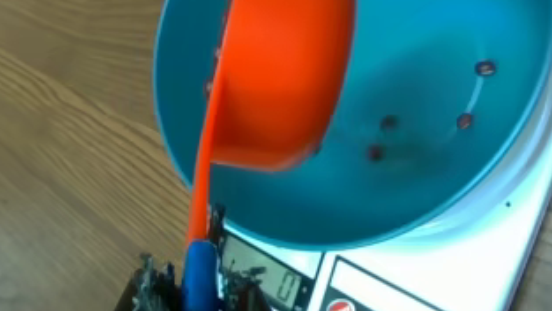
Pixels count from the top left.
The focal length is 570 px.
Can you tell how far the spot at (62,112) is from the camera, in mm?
The depth is 457 mm.
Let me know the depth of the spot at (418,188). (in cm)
Depth: 24.9 cm.
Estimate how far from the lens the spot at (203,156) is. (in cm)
I'd estimate 11.0 cm.
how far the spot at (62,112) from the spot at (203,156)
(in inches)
About 15.1 in apart.
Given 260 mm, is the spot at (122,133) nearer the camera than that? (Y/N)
N
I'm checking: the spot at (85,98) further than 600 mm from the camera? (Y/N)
N
